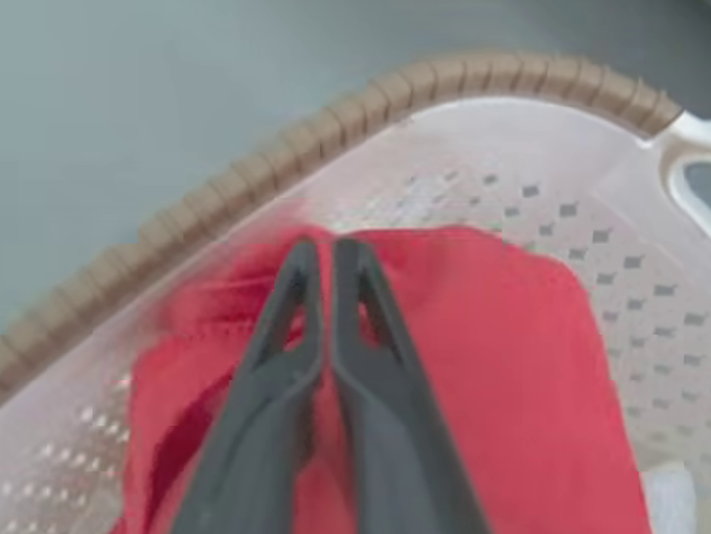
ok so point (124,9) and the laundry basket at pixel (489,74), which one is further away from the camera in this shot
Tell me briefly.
Point (124,9) is more distant.

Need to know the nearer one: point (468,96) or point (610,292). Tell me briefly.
Should be point (468,96).

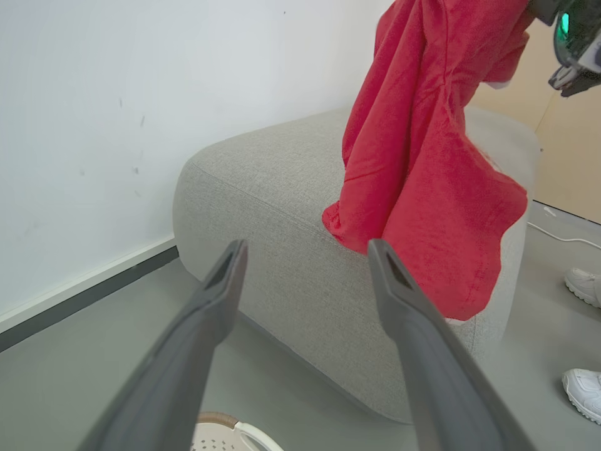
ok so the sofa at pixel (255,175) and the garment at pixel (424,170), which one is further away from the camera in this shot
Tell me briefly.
The sofa is more distant.

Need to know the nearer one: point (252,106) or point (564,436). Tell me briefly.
Should be point (564,436).

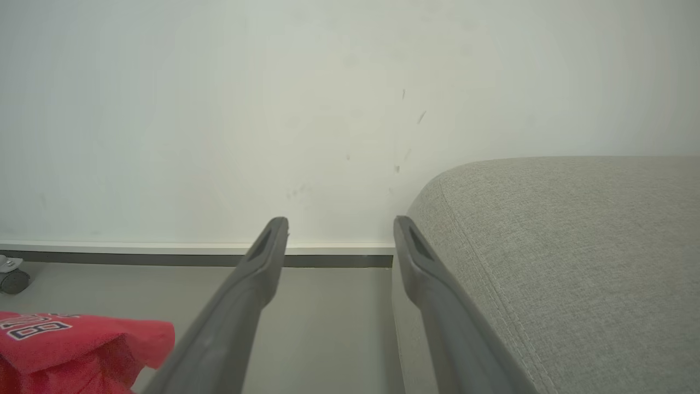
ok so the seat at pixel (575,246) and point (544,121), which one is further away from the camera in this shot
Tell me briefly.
Point (544,121) is more distant.

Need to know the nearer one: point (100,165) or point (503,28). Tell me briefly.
Should be point (503,28).

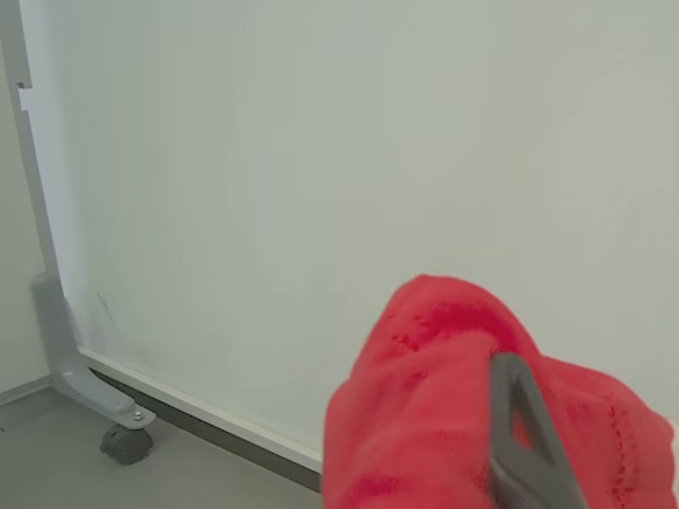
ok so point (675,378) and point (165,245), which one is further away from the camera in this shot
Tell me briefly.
Point (165,245) is more distant.

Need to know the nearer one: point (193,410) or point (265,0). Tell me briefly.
Should be point (265,0).

